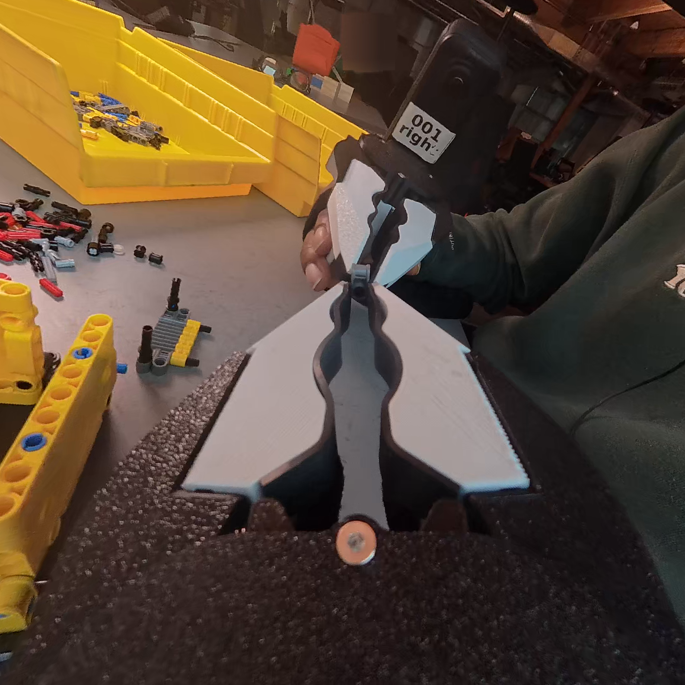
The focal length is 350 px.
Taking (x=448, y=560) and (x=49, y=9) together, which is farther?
(x=49, y=9)

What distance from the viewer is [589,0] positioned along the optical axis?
4129 mm

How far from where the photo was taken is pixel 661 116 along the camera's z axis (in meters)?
4.410

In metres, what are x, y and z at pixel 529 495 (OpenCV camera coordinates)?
(0.034, 0.027, 0.062)

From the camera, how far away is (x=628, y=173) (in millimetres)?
270

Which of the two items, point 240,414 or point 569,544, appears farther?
point 240,414

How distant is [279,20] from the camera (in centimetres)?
398.9

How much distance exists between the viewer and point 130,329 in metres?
0.227

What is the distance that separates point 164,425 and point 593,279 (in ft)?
0.972

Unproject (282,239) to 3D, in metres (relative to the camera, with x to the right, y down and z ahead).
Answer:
(-0.066, -0.117, 0.389)

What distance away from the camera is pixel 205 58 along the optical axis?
0.494 m

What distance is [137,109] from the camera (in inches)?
18.91

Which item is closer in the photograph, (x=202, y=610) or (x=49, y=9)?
(x=202, y=610)

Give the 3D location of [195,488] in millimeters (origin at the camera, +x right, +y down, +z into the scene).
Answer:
(-26, 26, 67)

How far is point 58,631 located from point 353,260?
0.454ft

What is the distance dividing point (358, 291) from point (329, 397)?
0.070 m

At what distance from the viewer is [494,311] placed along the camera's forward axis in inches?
17.71

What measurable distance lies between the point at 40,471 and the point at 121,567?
58mm

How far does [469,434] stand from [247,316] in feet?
0.754

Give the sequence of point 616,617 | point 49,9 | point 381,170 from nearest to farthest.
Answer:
point 616,617
point 381,170
point 49,9

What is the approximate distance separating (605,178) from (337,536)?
0.385m

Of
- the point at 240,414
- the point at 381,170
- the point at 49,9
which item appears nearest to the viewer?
the point at 240,414

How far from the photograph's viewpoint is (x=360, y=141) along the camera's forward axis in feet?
0.756
